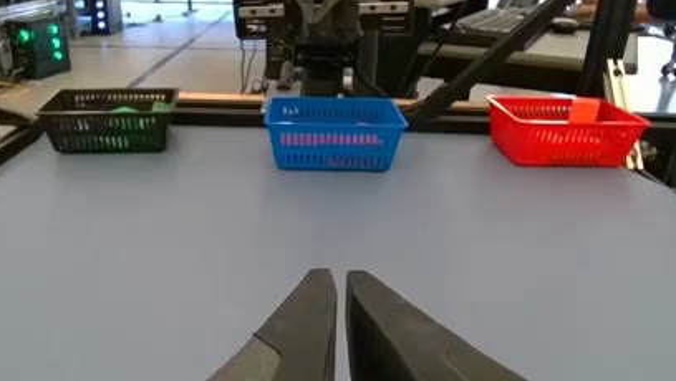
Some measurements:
Question: Which of these two is further from the camera: pixel 57,252, pixel 572,347? Tell me briefly.
Answer: Looking at pixel 57,252 and pixel 572,347, the one further back is pixel 57,252.

Question: Which of these two is further from the camera: pixel 494,376, pixel 375,105? Tell me briefly.
Answer: Looking at pixel 494,376 and pixel 375,105, the one further back is pixel 375,105.

Question: Which of these two is further from the camera: pixel 83,252, pixel 429,207? Tell me briefly.
Answer: Looking at pixel 83,252 and pixel 429,207, the one further back is pixel 429,207.

